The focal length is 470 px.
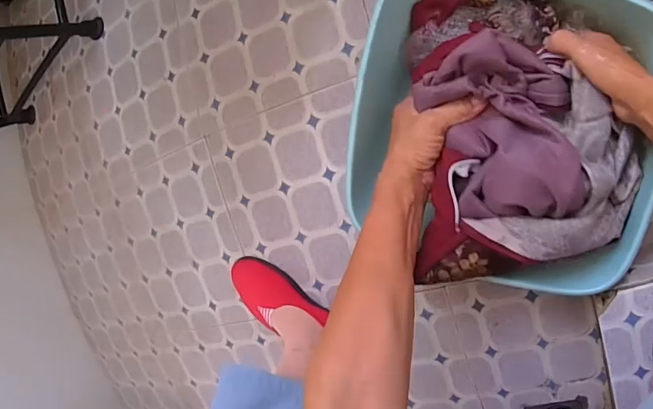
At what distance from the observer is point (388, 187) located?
441 mm

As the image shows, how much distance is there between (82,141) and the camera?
2.825 ft

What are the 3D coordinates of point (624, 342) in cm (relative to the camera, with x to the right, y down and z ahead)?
(31.7, 15.2, 42.3)

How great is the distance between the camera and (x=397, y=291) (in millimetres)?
388

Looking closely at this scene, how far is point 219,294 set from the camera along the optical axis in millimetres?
785

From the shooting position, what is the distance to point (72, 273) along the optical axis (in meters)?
0.99

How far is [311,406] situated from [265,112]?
435mm

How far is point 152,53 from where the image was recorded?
730mm

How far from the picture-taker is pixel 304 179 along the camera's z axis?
2.186 feet

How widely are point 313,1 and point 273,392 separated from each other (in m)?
0.48

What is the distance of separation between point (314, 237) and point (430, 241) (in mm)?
260

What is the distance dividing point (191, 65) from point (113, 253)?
412 mm

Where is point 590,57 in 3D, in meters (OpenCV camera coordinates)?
(0.224, -0.136, 0.355)

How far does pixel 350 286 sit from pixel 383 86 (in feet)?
0.73

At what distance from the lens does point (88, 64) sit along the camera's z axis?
0.81 meters

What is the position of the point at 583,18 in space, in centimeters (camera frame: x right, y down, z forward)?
(24.7, -19.7, 40.2)

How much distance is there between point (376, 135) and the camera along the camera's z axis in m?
0.50
